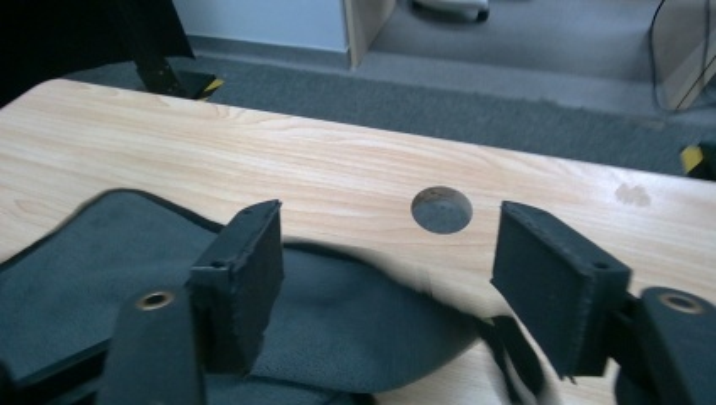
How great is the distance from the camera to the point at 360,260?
0.914 ft

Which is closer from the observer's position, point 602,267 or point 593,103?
point 602,267

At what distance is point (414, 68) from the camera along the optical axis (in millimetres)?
1466

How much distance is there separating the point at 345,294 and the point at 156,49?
4.911ft

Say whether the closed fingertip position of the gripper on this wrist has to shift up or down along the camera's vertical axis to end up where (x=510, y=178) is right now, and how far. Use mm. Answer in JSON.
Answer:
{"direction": "up", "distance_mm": 27}

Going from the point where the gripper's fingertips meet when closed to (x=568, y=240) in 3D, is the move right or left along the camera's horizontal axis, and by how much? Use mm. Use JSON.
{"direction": "right", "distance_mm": 37}

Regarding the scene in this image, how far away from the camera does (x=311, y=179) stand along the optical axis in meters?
0.337

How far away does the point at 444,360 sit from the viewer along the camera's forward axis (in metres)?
0.225

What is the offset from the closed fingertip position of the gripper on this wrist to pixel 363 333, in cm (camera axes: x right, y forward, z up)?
(-0.5, 12.3, -7.8)

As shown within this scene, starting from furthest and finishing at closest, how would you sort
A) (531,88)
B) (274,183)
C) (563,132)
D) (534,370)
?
(531,88) > (563,132) > (274,183) > (534,370)

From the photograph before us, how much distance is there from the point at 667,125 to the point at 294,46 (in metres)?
1.359

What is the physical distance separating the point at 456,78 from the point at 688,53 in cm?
71.4

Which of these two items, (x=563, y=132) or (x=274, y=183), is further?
(x=563, y=132)

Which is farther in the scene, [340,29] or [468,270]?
[340,29]

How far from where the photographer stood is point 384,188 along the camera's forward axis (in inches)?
12.73

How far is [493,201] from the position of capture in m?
0.305

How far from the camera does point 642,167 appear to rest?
1.062 m

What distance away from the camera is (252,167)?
353mm

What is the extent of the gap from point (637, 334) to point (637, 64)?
5.649 ft

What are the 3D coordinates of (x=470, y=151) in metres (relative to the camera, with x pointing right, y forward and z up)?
(0.106, 0.344, 0.048)

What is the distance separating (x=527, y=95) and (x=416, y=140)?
44.79 inches

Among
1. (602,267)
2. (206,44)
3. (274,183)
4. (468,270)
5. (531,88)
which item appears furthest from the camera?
(206,44)

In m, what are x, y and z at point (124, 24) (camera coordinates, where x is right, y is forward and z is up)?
(-0.806, 1.259, 0.615)

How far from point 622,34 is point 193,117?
177.0 centimetres

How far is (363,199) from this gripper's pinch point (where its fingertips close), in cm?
20.5

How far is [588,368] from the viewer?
0.073 meters

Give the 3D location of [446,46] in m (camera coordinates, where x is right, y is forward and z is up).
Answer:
(0.378, 1.545, 0.658)
